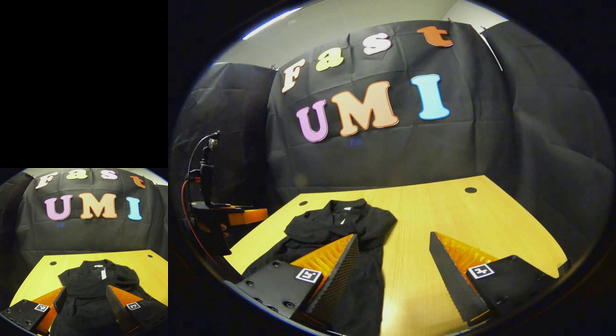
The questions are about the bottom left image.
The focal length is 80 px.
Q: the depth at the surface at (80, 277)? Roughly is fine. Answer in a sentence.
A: The camera is separated from the surface at (80, 277) by 0.37 meters.
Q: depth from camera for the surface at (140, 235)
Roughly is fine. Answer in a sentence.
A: From where the picture was taken, the surface at (140, 235) is about 0.65 meters away.
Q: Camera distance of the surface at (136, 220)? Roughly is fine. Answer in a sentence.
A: The range from the camera to the surface at (136, 220) is 0.59 meters.
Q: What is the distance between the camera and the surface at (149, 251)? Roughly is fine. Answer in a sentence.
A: The depth at the surface at (149, 251) is 0.67 meters.
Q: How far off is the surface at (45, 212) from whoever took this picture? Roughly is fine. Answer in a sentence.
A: The distance between the lens and the surface at (45, 212) is 0.63 meters.
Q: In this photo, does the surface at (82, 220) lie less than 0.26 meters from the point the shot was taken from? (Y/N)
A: N
